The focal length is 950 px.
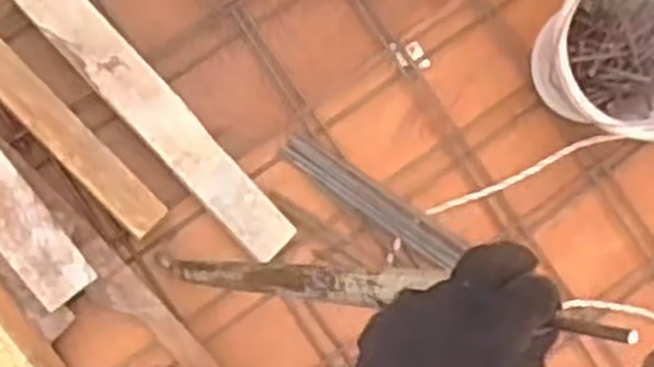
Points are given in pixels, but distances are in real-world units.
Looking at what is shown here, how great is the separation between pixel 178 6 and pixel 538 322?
3.036 ft

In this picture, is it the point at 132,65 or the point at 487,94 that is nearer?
the point at 132,65

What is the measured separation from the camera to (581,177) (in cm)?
137.1

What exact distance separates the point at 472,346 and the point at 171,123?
80.6 centimetres

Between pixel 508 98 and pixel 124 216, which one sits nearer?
pixel 124 216

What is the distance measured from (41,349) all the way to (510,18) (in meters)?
0.799

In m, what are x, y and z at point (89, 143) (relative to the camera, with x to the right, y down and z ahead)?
(-0.290, -0.049, 1.146)

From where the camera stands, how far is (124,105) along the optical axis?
1200mm

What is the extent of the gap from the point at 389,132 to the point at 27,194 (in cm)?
50.4

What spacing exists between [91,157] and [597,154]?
2.306ft

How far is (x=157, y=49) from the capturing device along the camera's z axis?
50.30 inches

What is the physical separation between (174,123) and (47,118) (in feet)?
0.532

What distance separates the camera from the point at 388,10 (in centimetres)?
133.6

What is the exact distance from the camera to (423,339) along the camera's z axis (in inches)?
18.20

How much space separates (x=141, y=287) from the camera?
1198mm

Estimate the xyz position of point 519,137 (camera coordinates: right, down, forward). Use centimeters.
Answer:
(27.0, -6.3, 137.0)

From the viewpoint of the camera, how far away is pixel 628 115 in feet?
4.299

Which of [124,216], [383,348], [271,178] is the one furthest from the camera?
[271,178]

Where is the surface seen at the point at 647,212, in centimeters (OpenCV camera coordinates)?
(45.4, 4.3, 138.6)

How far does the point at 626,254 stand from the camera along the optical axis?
4.524 ft

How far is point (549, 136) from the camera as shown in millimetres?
1371

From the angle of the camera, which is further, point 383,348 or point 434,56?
point 434,56

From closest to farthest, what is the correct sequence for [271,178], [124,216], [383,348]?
[383,348]
[124,216]
[271,178]
